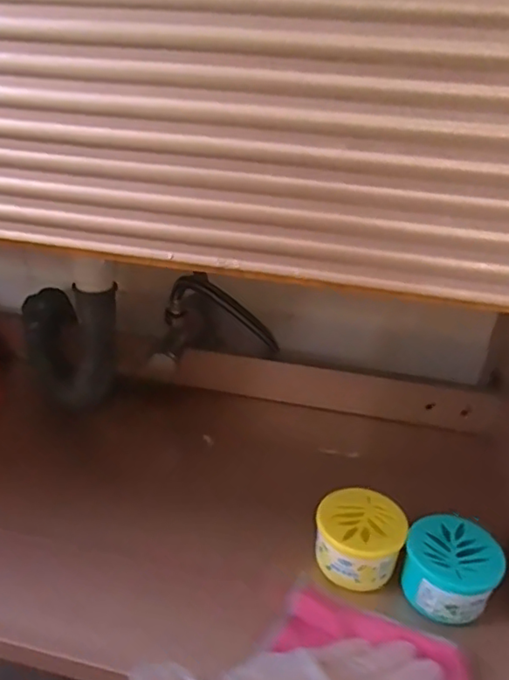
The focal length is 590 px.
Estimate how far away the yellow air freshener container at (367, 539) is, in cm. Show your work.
Endpoints: (359, 487), (359, 592)
Real size ≈ 8.1 cm
Size in the image = 592 − 487 = 105 px
Distance from the camera = focal length × real size ÷ size in the image = 590 × 8.1 ÷ 105 = 45.5 cm
